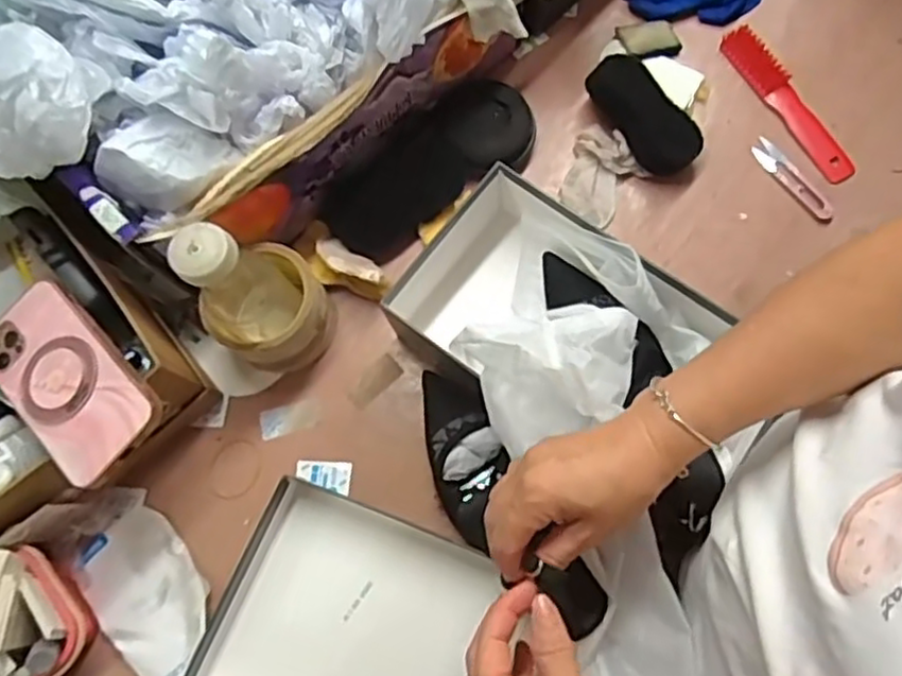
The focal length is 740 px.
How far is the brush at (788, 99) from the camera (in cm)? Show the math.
Edge pixels: (729, 31), (849, 179)
Actual span across the view ~ 19.1 cm
Span in the image = sqrt((849 - 729)**2 + (179 - 31)**2) = 191 px
Distance from the camera = focal length * actual span / span in the image = 740 * 19.1 / 191 = 74.0 cm
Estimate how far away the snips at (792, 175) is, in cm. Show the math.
Edge pixels: (754, 144), (833, 220)
Actual span across the view ~ 10.6 cm
Span in the image = sqrt((833 - 754)**2 + (220 - 144)**2) = 110 px
Distance from the camera = focal length * actual span / span in the image = 740 * 10.6 / 110 = 71.3 cm
